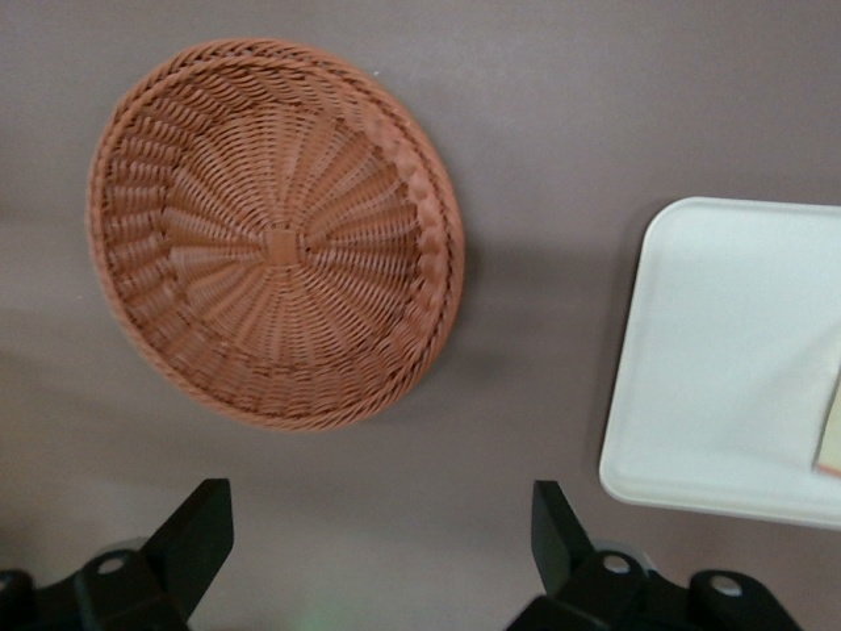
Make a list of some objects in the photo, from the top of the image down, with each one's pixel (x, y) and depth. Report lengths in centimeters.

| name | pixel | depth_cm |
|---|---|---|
| brown wicker basket | [271, 228] | 41.3 |
| white plastic tray | [729, 367] | 41.3 |

